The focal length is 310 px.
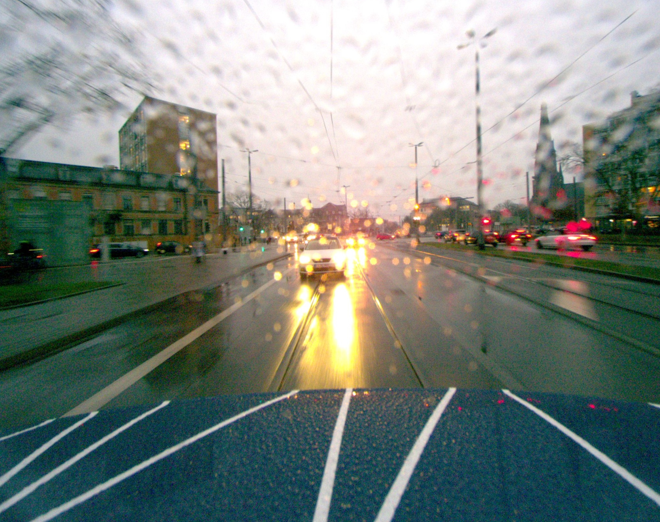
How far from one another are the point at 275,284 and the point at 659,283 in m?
11.0

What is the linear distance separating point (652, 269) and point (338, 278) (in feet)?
39.1

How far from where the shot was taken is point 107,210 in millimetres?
52556

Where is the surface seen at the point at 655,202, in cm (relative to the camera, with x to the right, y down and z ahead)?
(4881, -860, 4190)

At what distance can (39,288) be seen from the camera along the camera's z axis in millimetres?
11704

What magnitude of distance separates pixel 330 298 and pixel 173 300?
165 inches

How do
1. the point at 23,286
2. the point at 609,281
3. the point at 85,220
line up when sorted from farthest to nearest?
the point at 85,220, the point at 23,286, the point at 609,281

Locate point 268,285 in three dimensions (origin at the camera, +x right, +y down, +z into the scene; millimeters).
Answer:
(-2055, 810, 10673)

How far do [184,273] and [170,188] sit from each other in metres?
51.4

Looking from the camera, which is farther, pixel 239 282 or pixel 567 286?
pixel 239 282

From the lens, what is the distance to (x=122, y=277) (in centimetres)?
1429

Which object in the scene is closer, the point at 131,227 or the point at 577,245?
the point at 577,245

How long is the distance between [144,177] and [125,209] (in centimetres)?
657

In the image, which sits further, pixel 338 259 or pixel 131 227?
pixel 131 227

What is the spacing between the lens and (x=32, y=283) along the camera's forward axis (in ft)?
44.9

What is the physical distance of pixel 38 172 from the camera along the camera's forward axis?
47.8 m

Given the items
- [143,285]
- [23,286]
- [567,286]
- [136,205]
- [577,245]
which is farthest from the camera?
[136,205]

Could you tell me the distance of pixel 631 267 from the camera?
37.6ft

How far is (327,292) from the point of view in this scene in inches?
351

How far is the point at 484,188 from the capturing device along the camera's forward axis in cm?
1927

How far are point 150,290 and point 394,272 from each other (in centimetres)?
864

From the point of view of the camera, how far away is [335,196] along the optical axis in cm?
3547

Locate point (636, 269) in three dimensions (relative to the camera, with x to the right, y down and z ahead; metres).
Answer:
(10.52, 0.30, 9.80)
